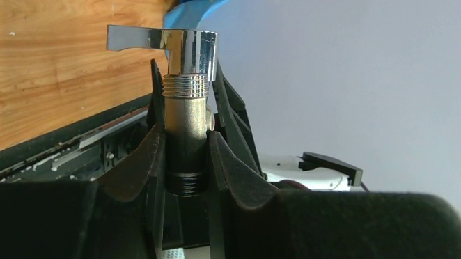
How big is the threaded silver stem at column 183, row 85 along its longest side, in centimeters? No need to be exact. It's 2 centimeters long.
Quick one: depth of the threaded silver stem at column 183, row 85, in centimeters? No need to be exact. I'd estimate 12 centimeters.
